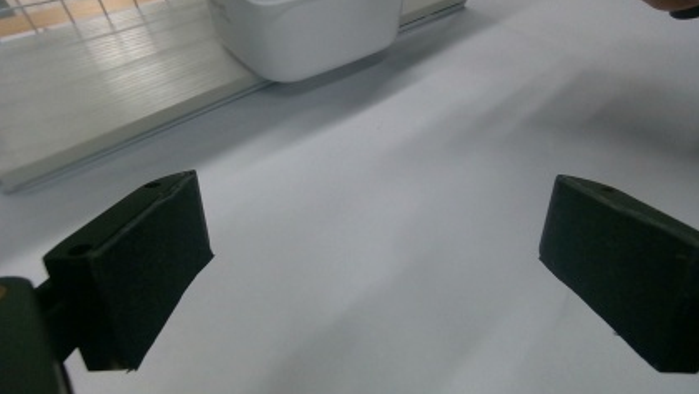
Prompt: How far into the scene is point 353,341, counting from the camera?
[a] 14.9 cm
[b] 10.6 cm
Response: [a]

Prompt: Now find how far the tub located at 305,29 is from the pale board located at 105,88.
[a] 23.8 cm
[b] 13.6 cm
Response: [b]

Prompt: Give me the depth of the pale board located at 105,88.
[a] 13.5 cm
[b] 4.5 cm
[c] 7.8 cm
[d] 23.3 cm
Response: [d]

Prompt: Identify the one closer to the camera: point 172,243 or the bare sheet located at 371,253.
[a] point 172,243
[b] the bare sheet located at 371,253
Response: [a]

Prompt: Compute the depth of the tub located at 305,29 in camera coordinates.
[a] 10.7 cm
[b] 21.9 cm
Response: [b]

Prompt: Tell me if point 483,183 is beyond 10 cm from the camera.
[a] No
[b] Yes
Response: [b]

